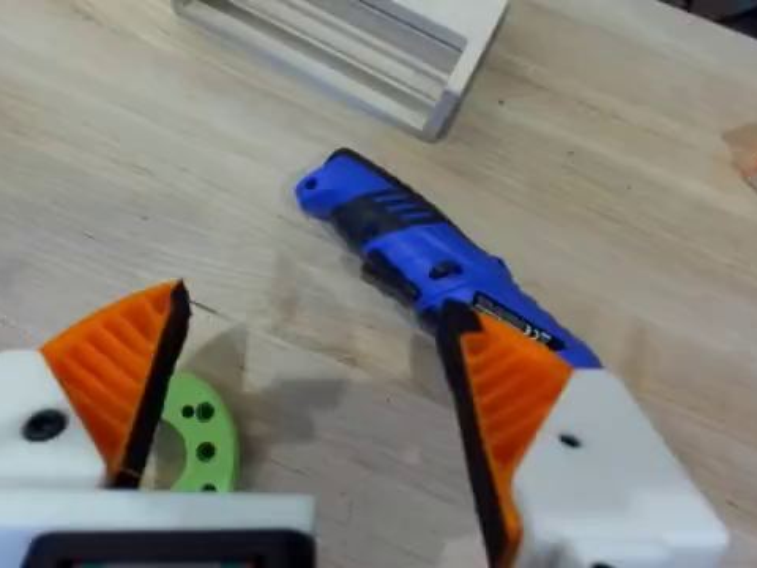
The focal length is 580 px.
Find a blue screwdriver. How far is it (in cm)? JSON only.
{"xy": [423, 237], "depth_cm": 29.8}
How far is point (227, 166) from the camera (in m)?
0.341
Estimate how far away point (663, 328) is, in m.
0.335
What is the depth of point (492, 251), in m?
0.340
